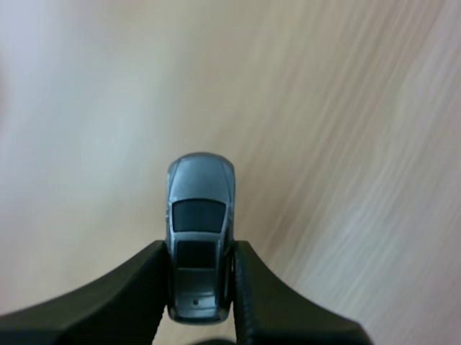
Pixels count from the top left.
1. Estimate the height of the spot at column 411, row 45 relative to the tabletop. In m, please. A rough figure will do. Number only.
0.00
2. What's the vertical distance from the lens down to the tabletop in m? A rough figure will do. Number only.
0.17
